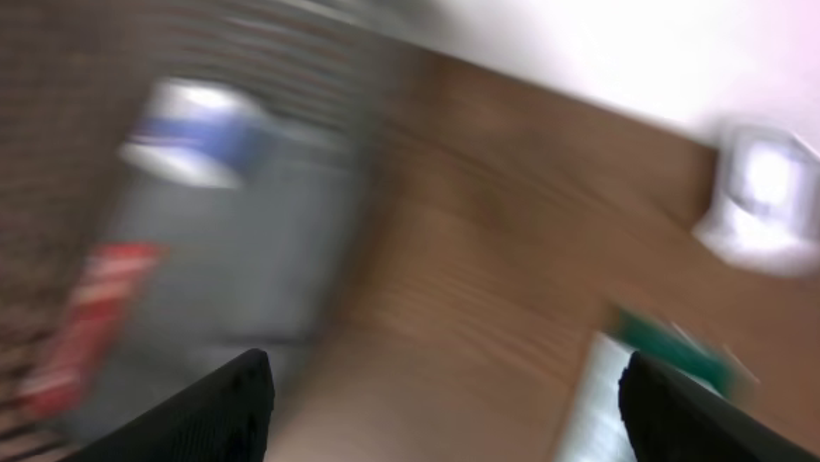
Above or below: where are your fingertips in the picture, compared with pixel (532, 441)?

In the picture, the fingertips are above pixel (532, 441).

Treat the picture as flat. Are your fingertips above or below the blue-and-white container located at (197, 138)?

The fingertips appear below the blue-and-white container located at (197, 138) in the picture.

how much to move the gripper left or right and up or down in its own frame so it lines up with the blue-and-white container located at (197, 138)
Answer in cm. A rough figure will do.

Go 23 centimetres left and 5 centimetres down.

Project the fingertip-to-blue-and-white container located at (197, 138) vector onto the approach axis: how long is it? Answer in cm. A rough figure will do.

Estimated 35 centimetres.

